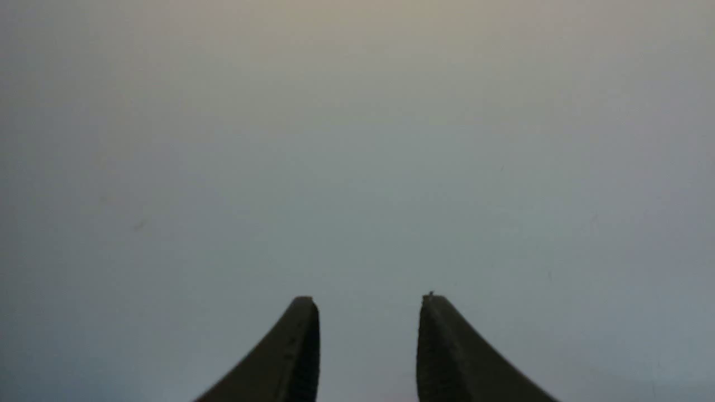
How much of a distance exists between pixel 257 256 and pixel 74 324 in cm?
23.9

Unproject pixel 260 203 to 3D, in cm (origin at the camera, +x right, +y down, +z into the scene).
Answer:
(-10.7, -0.4, 54.1)

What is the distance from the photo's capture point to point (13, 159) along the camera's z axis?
21.39 inches

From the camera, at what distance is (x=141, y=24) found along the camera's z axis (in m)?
0.499

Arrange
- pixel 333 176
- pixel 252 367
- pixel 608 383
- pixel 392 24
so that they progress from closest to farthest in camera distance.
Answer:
pixel 252 367, pixel 392 24, pixel 333 176, pixel 608 383

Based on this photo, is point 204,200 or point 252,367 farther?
point 204,200

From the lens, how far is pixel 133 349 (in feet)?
1.965

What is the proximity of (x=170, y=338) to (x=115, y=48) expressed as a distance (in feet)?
1.064

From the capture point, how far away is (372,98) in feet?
1.665

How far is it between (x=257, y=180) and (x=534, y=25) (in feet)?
1.034

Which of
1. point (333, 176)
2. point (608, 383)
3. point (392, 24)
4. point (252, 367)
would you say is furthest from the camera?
point (608, 383)

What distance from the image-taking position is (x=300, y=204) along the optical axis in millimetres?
540

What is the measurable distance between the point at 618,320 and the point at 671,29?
30.2cm

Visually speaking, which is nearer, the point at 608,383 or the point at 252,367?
the point at 252,367

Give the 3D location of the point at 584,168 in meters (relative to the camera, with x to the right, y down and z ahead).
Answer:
(0.228, -0.039, 0.514)

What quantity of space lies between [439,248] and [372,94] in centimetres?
17.8

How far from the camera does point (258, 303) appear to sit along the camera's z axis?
0.573 metres

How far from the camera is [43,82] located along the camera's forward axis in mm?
517

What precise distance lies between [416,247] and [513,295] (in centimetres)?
12.0

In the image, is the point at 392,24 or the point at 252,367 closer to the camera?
the point at 252,367

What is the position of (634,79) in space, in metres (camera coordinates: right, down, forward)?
(0.266, -0.124, 0.490)

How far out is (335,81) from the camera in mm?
506

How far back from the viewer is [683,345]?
0.556 m
